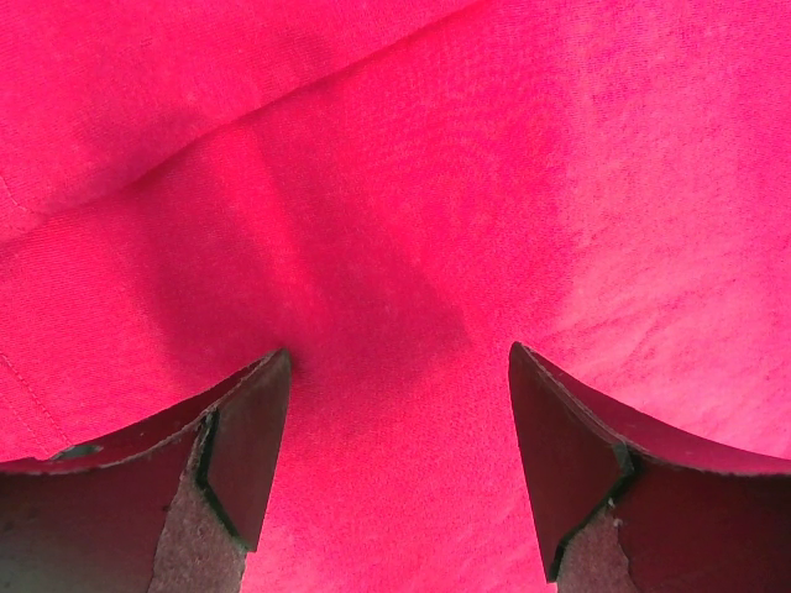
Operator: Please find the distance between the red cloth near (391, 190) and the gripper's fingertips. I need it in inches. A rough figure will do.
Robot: about 2 in
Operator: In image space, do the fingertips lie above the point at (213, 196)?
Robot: no
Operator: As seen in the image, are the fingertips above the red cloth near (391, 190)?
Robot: no
